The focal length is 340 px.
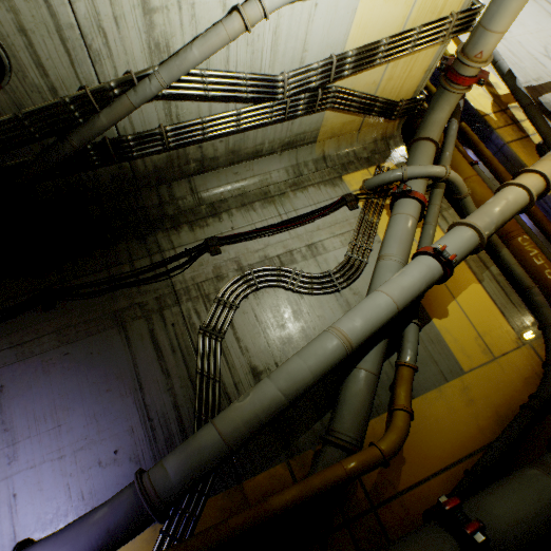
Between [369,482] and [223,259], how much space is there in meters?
4.32

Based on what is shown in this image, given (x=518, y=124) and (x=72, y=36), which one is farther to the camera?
(x=518, y=124)

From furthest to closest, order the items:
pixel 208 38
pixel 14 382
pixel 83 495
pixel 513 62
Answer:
pixel 513 62 > pixel 14 382 > pixel 83 495 > pixel 208 38

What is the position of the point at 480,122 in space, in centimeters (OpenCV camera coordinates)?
(508, -379, 894)

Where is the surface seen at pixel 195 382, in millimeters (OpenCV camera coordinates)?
(-1298, 1735, 5315)

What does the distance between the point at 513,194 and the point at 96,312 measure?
746cm

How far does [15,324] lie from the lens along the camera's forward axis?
17.4 feet

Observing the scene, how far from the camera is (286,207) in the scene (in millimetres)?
6976

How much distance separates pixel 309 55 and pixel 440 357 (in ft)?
17.7

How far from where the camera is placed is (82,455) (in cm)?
467

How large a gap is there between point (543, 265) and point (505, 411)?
9.62 feet

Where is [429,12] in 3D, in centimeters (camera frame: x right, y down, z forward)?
(241, -418, 566)

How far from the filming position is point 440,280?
18.2 ft

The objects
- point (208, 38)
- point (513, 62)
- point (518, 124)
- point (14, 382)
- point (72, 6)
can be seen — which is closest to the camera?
point (72, 6)

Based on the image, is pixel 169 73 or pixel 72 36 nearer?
pixel 72 36

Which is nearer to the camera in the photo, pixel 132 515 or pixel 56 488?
pixel 132 515

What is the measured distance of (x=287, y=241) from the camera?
6644 mm

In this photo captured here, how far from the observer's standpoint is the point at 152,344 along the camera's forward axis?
5465mm

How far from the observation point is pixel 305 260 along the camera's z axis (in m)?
6.52

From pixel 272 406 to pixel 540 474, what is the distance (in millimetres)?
3431

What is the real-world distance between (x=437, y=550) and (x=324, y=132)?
686 cm

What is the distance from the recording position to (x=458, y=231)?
576 centimetres

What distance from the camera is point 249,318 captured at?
5884mm
